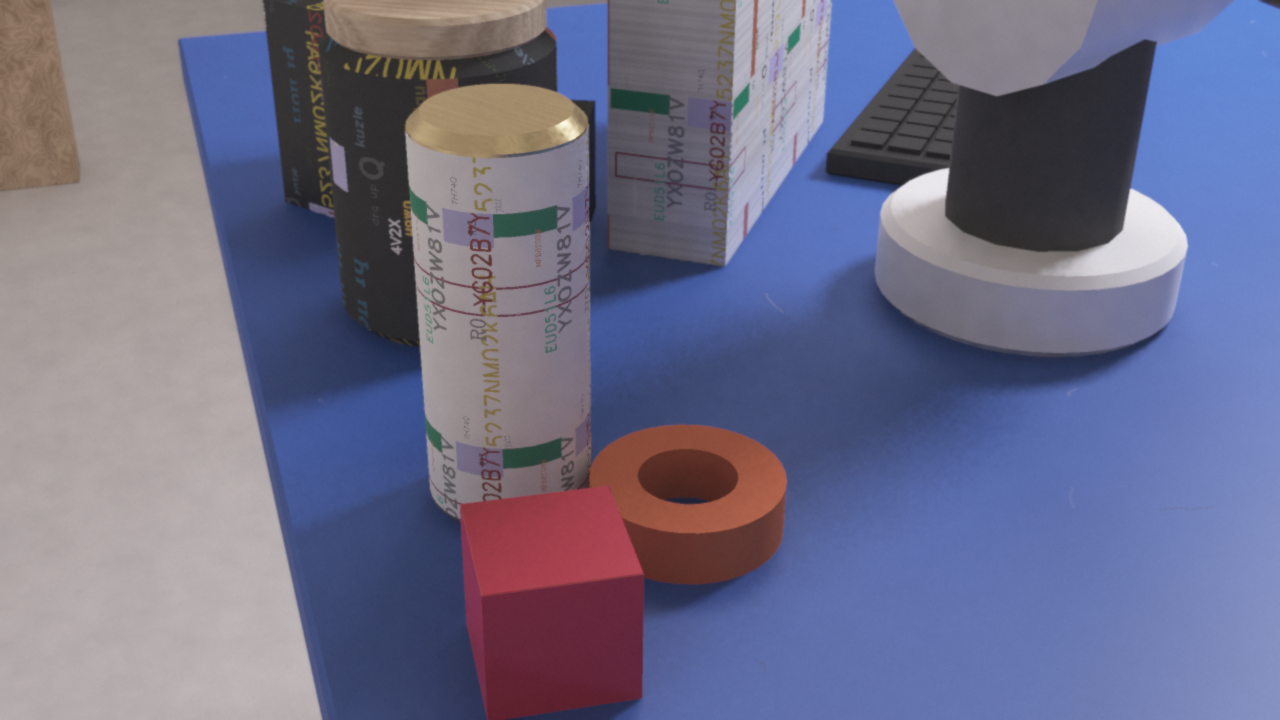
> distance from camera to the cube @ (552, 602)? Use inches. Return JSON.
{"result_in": 15}
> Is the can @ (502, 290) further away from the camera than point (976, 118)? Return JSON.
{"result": false}
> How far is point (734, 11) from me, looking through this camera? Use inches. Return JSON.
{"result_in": 24}
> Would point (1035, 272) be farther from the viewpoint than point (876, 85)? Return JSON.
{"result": false}
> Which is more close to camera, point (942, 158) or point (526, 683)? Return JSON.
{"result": "point (526, 683)"}
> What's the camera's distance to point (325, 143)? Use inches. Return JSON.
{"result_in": 27}
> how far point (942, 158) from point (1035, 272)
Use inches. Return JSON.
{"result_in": 7}
